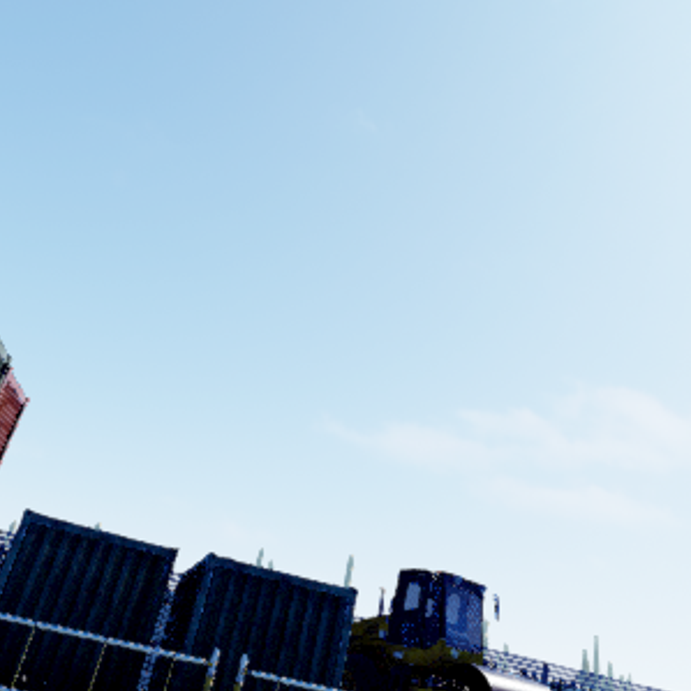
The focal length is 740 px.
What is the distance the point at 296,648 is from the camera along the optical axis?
1224 centimetres

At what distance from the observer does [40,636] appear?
1181 cm

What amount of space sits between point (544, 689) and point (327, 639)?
582 cm

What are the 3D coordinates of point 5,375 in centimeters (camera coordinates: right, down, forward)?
(-660, 42, 1485)

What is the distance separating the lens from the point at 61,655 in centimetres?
1183

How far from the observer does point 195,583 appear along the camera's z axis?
13329 mm

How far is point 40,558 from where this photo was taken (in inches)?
473

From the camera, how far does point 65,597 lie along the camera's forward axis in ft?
39.5

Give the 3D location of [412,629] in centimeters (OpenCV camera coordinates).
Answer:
(147, 589, 1722)

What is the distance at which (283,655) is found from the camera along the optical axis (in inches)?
478

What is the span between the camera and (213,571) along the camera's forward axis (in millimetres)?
12235

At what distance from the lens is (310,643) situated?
1233cm

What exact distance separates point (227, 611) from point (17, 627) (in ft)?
9.86

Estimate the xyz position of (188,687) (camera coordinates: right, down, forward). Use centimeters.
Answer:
(-224, 473, 1168)

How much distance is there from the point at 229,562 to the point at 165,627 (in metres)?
6.14
